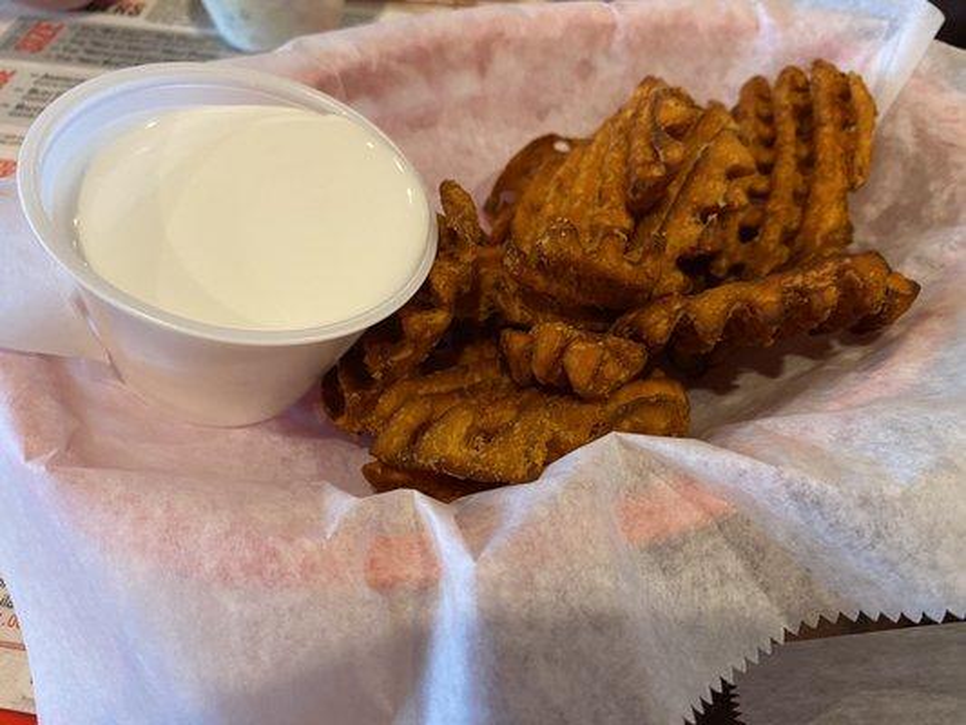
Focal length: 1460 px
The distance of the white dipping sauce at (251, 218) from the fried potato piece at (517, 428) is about 6.0 cm.
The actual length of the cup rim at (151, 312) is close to 7.3 cm.
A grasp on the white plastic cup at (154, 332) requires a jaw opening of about 6.6 cm.
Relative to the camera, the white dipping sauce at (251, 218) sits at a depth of 25.8 cm.
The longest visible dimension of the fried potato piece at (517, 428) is 5.5 cm.
